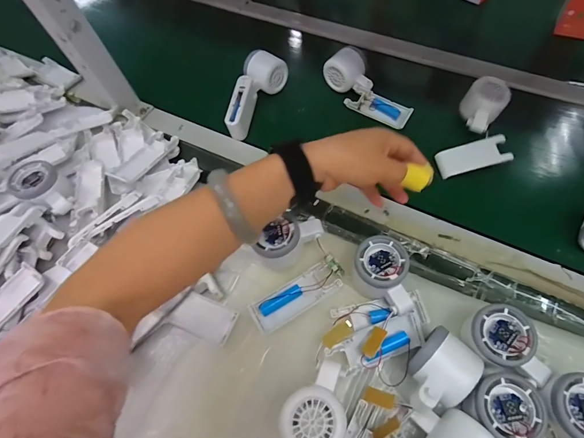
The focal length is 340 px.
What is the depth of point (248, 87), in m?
0.525
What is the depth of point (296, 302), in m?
0.382
